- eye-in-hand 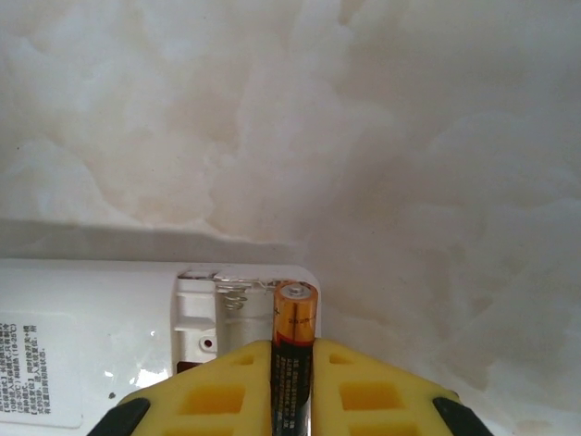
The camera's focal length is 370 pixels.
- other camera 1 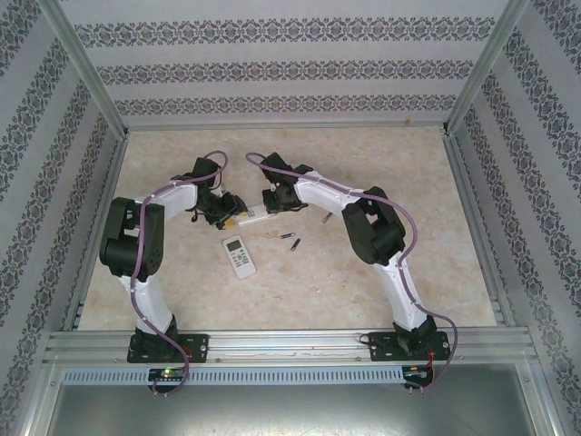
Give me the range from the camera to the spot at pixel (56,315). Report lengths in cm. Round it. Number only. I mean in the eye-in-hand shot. 9
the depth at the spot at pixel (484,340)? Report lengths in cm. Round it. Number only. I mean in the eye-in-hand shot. 9
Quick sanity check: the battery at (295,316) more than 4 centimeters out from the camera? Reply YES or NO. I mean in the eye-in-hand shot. YES.
